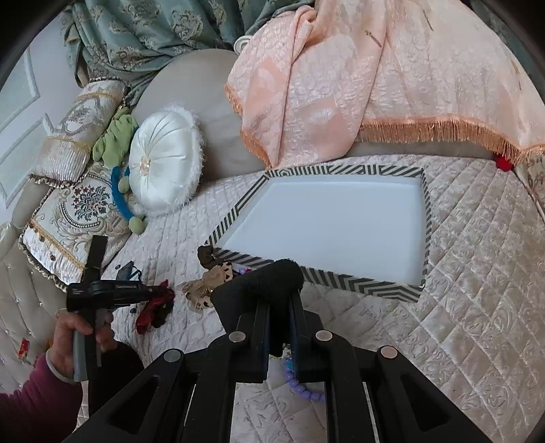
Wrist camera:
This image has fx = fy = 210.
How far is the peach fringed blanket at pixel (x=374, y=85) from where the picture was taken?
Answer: Somewhere near 297 millimeters.
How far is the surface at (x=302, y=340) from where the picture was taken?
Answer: Somewhere near 78 millimeters.
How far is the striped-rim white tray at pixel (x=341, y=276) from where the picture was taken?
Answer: Somewhere near 210 millimeters.
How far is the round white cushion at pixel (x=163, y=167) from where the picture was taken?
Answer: Somewhere near 549 millimeters.
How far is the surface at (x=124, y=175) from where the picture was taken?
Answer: Somewhere near 675 millimeters.
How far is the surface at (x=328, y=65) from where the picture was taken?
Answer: Somewhere near 331 millimeters.
